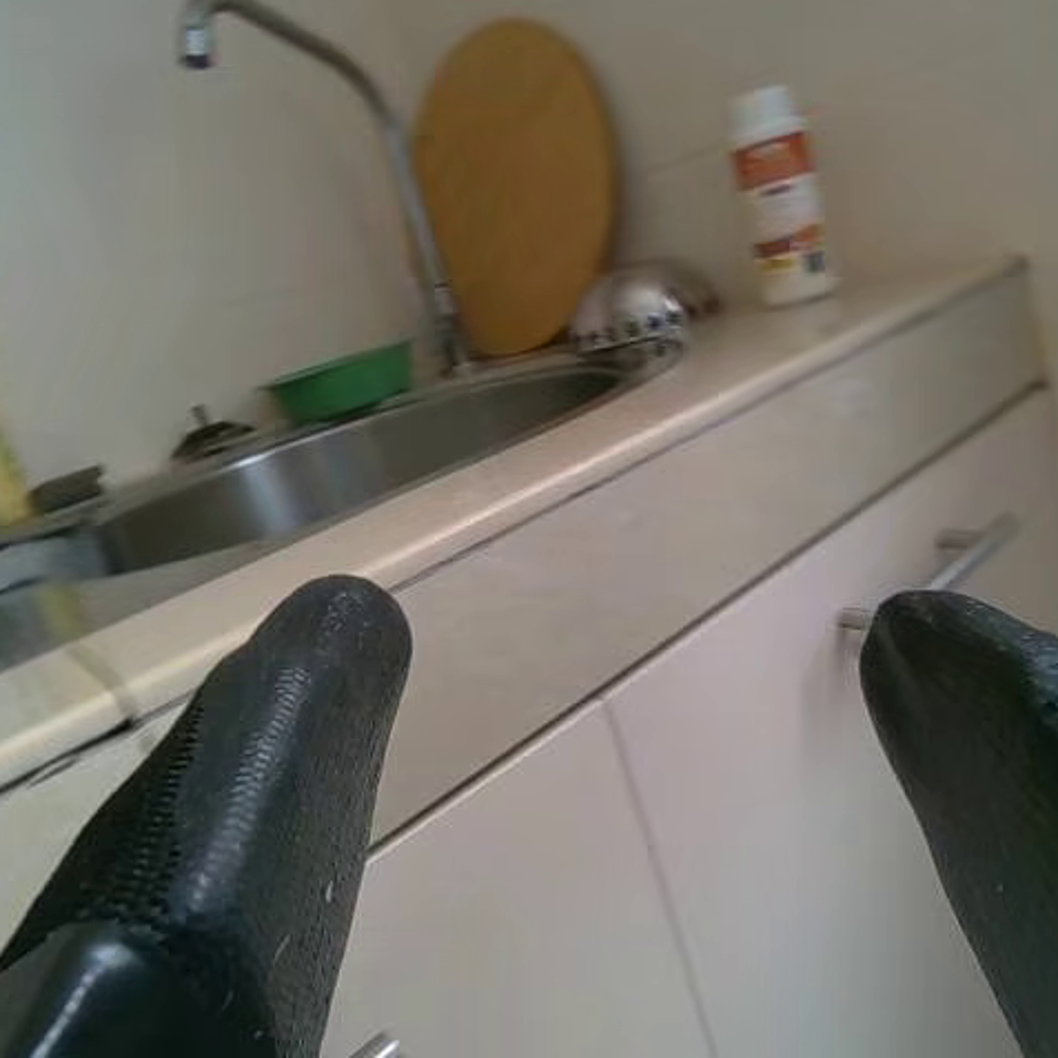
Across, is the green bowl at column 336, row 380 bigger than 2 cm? yep
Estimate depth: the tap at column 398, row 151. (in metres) 0.833 m
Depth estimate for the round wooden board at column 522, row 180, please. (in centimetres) 81.7 cm
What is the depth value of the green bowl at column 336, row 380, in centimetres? 76.7 cm
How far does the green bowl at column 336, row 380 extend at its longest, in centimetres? 12.5 cm
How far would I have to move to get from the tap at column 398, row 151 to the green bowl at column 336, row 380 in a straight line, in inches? 9.3 in
